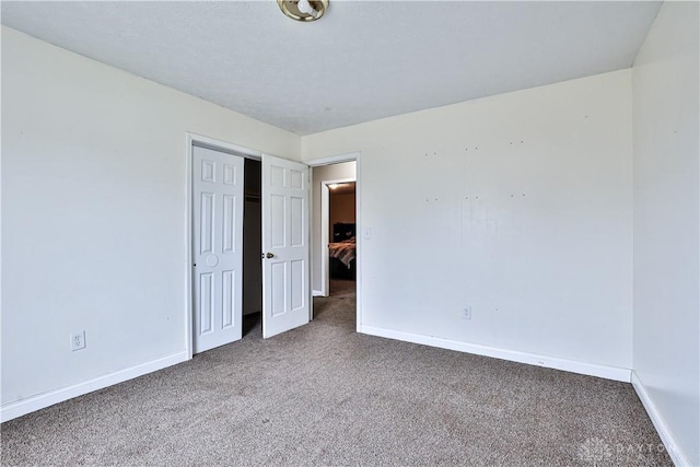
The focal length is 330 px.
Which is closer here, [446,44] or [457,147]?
[446,44]

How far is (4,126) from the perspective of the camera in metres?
1.93

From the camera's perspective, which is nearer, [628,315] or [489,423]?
[489,423]

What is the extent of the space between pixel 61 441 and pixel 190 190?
1874mm

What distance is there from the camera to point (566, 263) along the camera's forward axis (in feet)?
8.60

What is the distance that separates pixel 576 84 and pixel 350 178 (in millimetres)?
3181

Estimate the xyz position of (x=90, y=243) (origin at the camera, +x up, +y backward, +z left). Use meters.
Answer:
(-0.07, -2.29, 1.80)

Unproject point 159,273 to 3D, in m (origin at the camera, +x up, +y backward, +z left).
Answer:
(-0.33, -2.68, 1.55)

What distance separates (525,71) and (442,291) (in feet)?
6.43

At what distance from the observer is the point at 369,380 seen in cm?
246

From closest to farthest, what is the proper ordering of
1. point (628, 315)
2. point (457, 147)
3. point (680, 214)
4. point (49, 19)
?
1. point (680, 214)
2. point (49, 19)
3. point (628, 315)
4. point (457, 147)

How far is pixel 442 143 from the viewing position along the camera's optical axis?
319cm

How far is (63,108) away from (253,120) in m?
1.63

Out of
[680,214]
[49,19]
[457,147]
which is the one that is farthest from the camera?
[457,147]

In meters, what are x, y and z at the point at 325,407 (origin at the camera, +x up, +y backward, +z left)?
(-1.09, -2.07, 0.15)

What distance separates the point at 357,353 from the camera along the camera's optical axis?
300 centimetres

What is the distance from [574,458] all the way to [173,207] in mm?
3121

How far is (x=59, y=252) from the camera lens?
2141mm

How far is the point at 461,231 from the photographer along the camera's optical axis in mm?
3076

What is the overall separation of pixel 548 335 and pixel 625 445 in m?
1.06

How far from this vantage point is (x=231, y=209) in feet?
11.0

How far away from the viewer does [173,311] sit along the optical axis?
2785 millimetres
